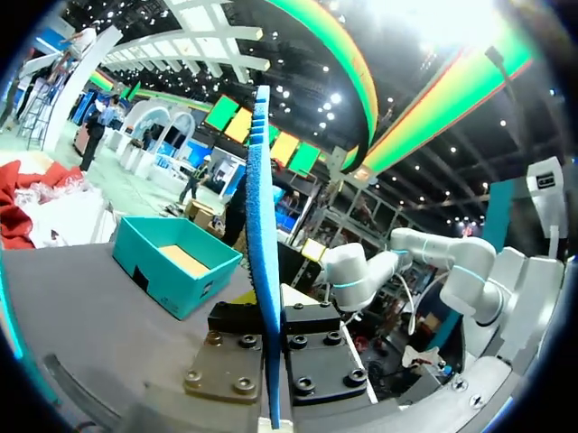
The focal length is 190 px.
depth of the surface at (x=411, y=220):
2.23 metres.
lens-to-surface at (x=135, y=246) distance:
0.39 metres.
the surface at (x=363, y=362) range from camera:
1.65 metres.
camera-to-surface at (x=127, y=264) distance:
0.39 metres.
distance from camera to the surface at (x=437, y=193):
5.31 metres.
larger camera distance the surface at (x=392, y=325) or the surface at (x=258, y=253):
The surface at (x=392, y=325).
